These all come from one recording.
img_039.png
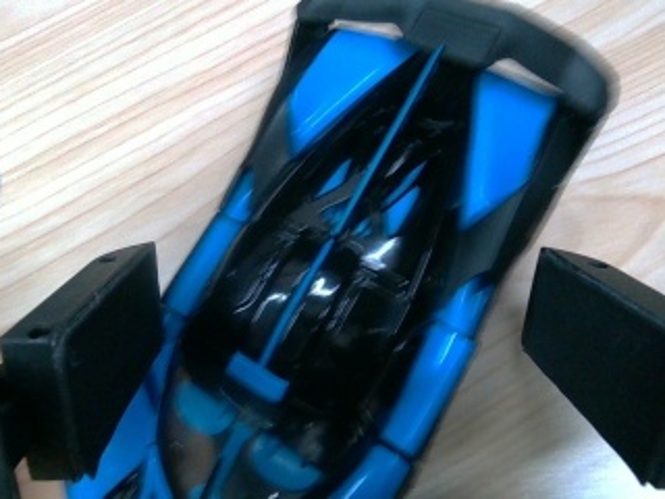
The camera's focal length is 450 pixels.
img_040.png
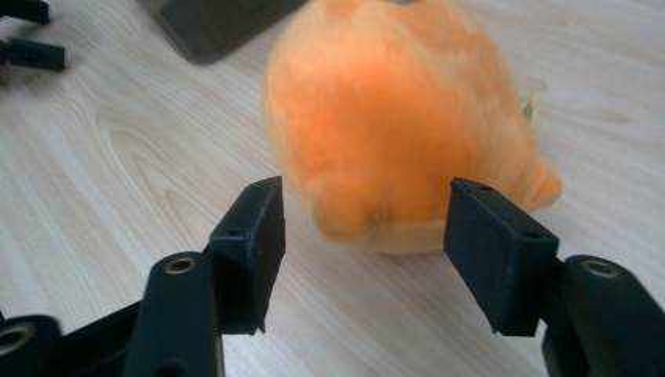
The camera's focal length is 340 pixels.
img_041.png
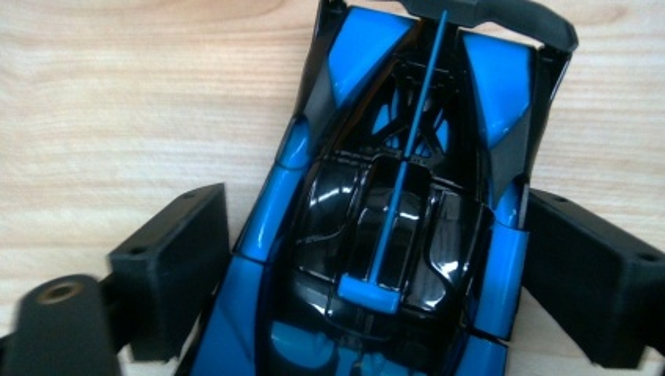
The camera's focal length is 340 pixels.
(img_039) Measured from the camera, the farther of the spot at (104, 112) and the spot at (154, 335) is the spot at (104, 112).
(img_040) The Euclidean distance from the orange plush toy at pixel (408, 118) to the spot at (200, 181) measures 0.171 m.
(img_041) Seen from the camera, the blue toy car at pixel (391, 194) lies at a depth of 0.074 m.
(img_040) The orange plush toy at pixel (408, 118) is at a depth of 0.123 m.
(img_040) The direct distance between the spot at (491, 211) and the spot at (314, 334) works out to 0.135 m.
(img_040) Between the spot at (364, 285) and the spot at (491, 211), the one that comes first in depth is the spot at (491, 211).
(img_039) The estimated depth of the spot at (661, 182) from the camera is 0.115 m.
